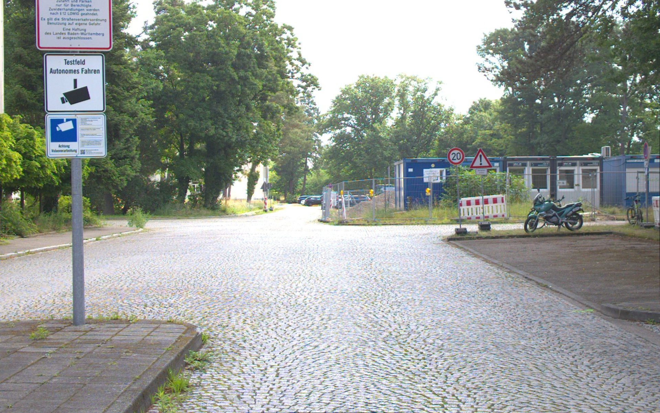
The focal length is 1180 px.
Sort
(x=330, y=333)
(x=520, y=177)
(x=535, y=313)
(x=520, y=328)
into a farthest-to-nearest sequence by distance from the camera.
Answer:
(x=520, y=177) → (x=535, y=313) → (x=520, y=328) → (x=330, y=333)

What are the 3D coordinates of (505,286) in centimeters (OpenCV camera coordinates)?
(308, 145, 2045)

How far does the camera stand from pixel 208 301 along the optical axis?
16503 millimetres

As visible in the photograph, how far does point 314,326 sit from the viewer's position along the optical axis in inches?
540

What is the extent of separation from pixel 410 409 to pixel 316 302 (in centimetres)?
802

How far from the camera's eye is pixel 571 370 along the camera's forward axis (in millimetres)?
10963

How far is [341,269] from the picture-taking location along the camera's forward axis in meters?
23.7

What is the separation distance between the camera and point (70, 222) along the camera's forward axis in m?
47.8

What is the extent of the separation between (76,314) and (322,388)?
19.3ft

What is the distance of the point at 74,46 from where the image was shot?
11.8 m

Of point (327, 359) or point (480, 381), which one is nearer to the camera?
point (480, 381)

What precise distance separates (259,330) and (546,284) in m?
9.45

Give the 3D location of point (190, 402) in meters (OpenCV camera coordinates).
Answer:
(-1.01, 1.45, 8.61)

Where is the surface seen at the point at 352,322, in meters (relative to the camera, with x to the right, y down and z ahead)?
(0.29, 1.44, 14.17)

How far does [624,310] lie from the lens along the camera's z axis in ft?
51.6

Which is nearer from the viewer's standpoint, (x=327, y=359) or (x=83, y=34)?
(x=327, y=359)

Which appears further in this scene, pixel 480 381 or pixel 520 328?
pixel 520 328

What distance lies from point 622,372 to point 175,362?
166 inches

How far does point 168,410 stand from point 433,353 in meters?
4.21

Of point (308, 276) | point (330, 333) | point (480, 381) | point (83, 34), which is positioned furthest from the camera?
point (308, 276)

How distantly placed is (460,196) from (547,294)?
37.2 meters

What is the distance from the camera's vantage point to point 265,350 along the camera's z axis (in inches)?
449

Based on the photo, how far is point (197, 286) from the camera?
61.9 ft
